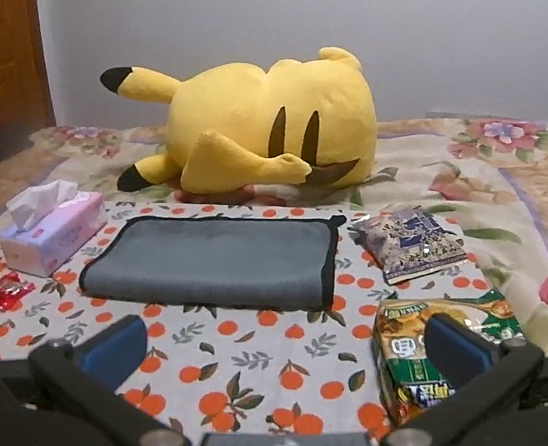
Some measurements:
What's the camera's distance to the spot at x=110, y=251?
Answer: I'd estimate 54.1 cm.
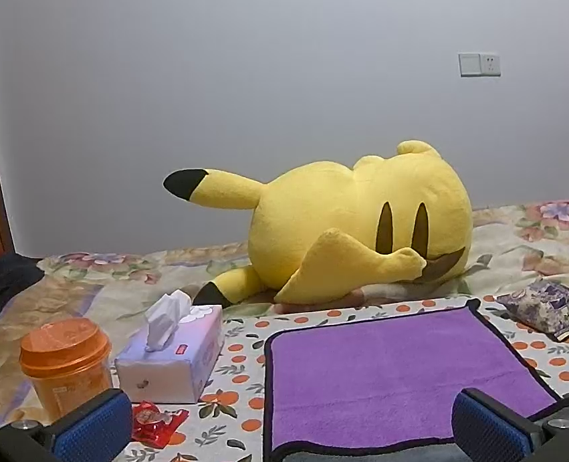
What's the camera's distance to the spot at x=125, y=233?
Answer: I'd estimate 195.4 cm.
